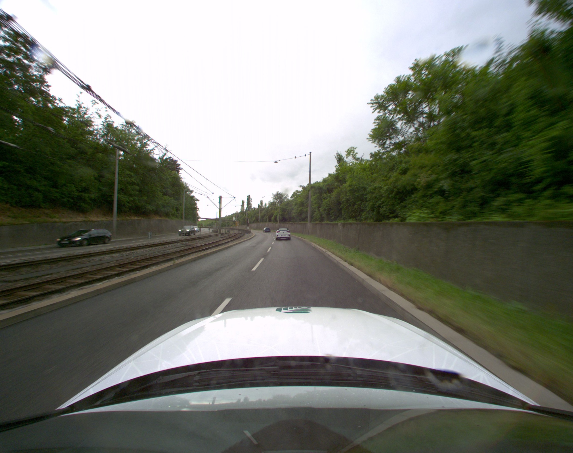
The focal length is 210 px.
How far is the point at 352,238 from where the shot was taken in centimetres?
1183

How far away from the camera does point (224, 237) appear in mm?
33362

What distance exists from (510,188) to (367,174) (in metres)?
12.3

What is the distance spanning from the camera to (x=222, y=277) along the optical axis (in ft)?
21.3

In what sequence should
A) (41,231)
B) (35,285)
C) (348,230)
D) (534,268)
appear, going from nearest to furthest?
(534,268), (35,285), (348,230), (41,231)

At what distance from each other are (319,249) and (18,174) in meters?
26.3

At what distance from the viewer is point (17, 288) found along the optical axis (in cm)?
586

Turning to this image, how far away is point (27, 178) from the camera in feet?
66.4

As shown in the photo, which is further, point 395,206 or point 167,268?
point 395,206

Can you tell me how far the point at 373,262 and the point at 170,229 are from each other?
49269 millimetres

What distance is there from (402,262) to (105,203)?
35.4 meters

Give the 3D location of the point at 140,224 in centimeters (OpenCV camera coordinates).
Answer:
(-2362, -17, 3365)

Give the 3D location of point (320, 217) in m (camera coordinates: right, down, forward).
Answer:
(4.30, -1.00, 30.30)

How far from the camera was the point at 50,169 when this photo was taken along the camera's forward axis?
21.5m

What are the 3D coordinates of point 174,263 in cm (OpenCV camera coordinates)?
(-465, 151, 863)

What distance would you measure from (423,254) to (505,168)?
2.57m

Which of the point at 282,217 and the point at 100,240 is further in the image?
the point at 282,217

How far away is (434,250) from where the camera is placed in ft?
16.9

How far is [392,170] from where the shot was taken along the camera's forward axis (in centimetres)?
1125

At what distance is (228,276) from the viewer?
654 cm

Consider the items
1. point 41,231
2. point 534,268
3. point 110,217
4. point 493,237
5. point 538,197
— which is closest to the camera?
point 534,268

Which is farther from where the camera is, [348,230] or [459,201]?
[348,230]

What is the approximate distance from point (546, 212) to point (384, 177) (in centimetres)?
804
